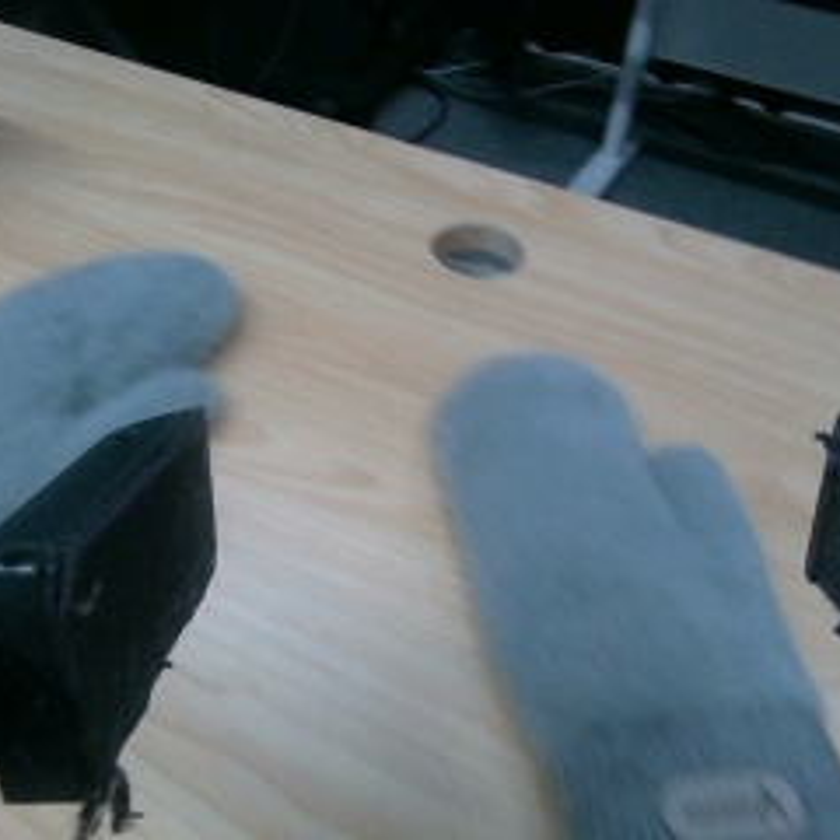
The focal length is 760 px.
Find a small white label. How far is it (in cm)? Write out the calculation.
Position in the image: (740, 803)
Opposite edges: (663, 805), (799, 805)
Size in pixels = 799 - 663 = 136 px
Real size ≈ 3.6 cm
Depth = focal length * real size / size in pixels = 760 * 3.6 / 136 = 20.1 cm
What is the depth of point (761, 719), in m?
0.21
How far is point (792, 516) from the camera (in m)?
0.30
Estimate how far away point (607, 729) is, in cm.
20.9
